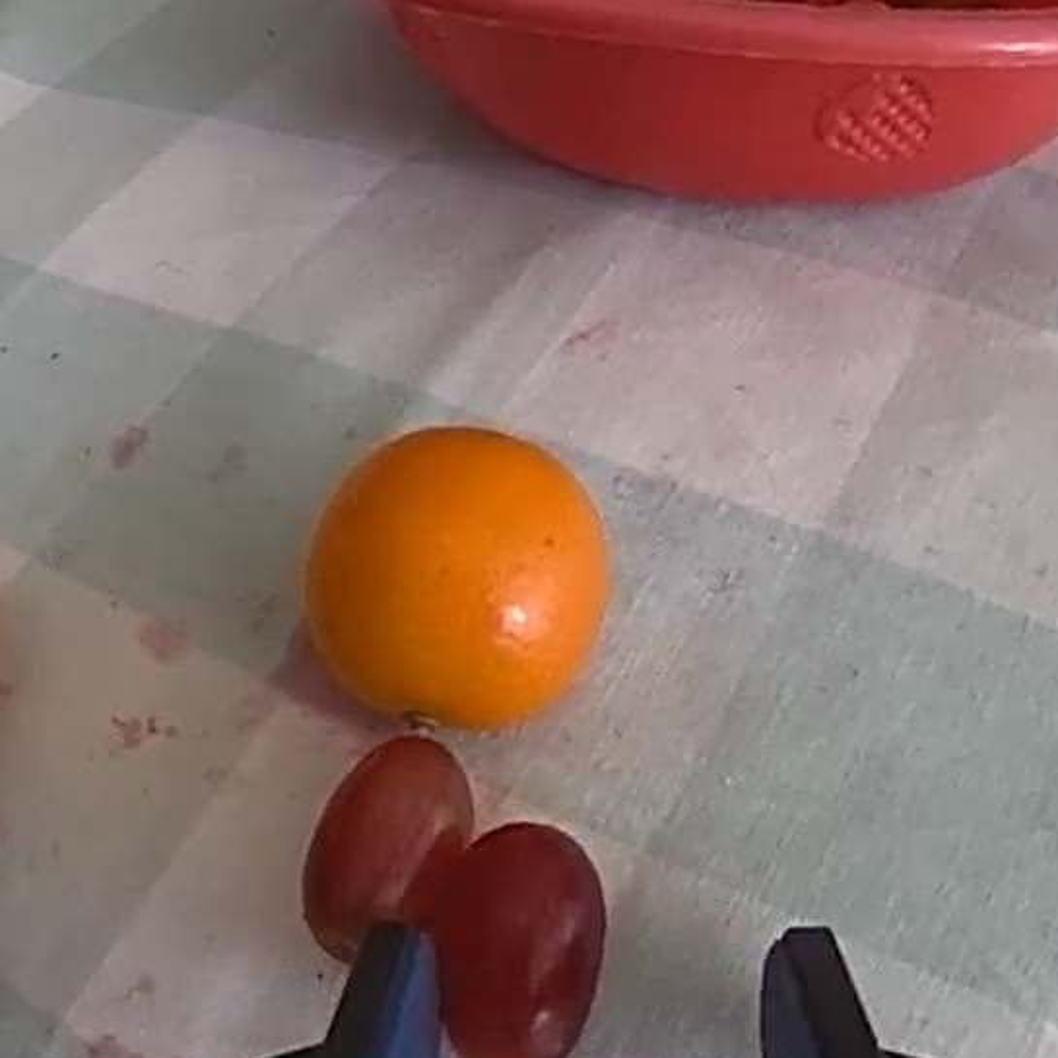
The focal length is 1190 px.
If the photo is cropped starting at the lower edge, would the orange located at x=455, y=562 be removed before the small red oblong fruit located at x=400, y=816?
no
Rotating the picture 90 degrees counterclockwise, which would sit farther right, the orange located at x=455, y=562 or the small red oblong fruit located at x=400, y=816?
the small red oblong fruit
